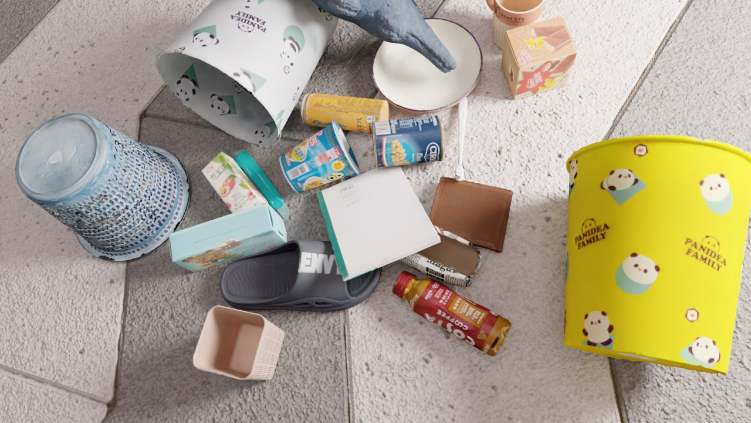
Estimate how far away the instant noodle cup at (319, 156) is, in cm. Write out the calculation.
Edges: (285, 177), (349, 145)
Real size ≈ 12.0 cm
Size in the image = sqrt((349 - 285)^2 + (177 - 145)^2) = 72 px
Focal length ≈ 540 px
Distance from the camera = focal length * real size / size in the image = 540 * 12.0 / 72 = 90.0 cm
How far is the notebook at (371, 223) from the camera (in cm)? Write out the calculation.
Edges: (331, 246), (424, 208)
Real size ≈ 15.5 cm
Size in the image = sqrt((424 - 331)^2 + (246 - 208)^2) = 100 px
Distance from the camera = focal length * real size / size in the image = 540 * 15.5 / 100 = 83.7 cm
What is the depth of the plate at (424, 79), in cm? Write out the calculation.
Edges: (372, 65), (482, 65)
Real size ≈ 19.3 cm
Size in the image = 482 - 372 = 110 px
Distance from the camera = focal length * real size / size in the image = 540 * 19.3 / 110 = 94.7 cm
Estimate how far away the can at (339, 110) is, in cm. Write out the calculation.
Edges: (300, 109), (388, 117)
Real size ≈ 15.3 cm
Size in the image = sqrt((388 - 300)^2 + (117 - 109)^2) = 88 px
Distance from the camera = focal length * real size / size in the image = 540 * 15.3 / 88 = 93.9 cm
